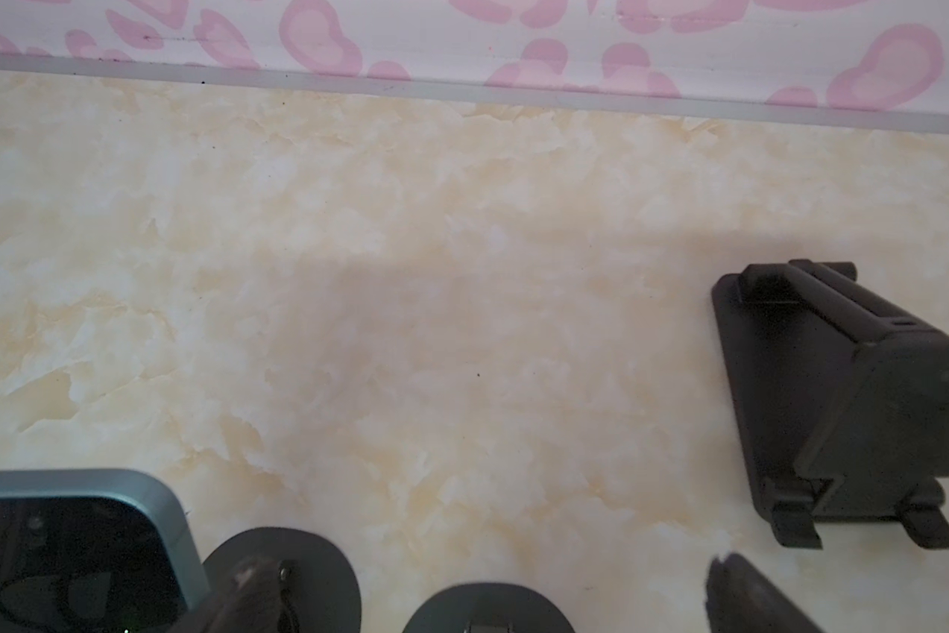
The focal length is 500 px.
> In the picture, is moving to the empty black stand at column 861, row 408 from the centre a move towards or away from the right edge?
a) away from
b) towards
b) towards
> Suppose the empty black stand at column 861, row 408 gets flicked horizontally so it leaves the picture as soon as possible. Does it go right or left?
a) left
b) right
b) right
